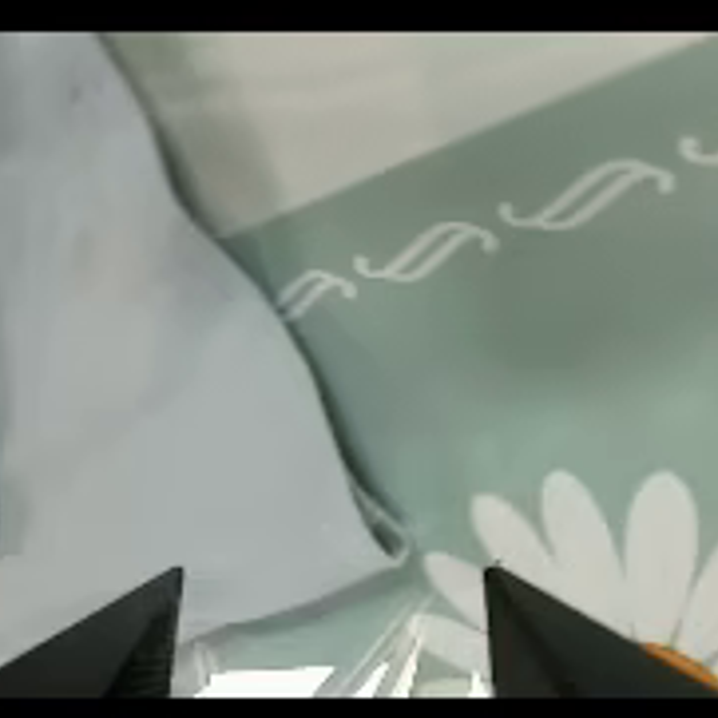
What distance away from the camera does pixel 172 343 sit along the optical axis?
237mm

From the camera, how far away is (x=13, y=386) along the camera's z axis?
0.277 m

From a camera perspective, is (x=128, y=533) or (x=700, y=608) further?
(x=128, y=533)

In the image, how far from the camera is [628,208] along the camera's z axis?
168 millimetres

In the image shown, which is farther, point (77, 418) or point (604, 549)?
point (77, 418)

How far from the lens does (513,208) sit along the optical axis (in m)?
0.179

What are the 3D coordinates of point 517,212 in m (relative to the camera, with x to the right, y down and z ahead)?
(0.031, -0.028, 0.179)

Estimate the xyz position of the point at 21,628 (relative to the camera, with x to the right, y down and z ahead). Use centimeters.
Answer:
(-12.3, 9.8, 32.2)

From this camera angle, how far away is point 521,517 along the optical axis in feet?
0.650

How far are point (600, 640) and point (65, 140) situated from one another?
6.87 inches

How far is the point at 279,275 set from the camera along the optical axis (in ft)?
0.697

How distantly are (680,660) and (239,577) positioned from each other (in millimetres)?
118

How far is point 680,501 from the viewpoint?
17.9cm

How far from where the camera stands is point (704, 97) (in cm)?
15.8

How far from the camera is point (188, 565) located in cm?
26.2

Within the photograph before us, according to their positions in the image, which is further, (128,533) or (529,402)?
(128,533)

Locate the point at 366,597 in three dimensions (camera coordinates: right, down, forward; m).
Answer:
(0.002, 0.061, 0.230)

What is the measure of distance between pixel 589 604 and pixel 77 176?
0.534 feet

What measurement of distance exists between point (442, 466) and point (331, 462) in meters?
0.030

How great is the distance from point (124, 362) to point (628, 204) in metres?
0.141

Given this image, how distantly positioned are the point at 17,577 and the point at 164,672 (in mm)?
159
